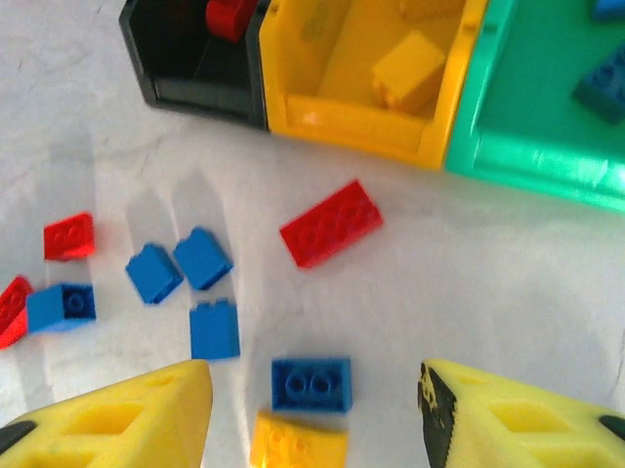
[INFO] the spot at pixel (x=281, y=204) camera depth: 11.5 inches.
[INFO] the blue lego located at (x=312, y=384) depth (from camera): 9.3 inches.
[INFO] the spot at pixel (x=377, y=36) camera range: 11.4 inches.
